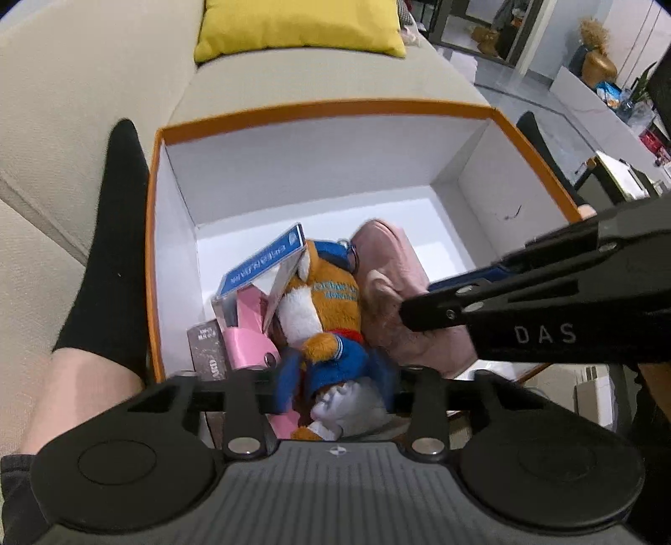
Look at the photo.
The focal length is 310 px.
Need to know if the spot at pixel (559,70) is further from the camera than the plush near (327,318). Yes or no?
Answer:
Yes.
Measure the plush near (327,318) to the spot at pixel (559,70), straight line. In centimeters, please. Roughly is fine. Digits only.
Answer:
279
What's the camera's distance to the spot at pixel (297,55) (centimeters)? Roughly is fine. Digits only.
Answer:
47
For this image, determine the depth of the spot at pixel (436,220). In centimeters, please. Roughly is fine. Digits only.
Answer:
29
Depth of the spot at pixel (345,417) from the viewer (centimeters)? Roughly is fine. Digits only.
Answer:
14
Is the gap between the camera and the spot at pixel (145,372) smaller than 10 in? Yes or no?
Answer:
Yes.
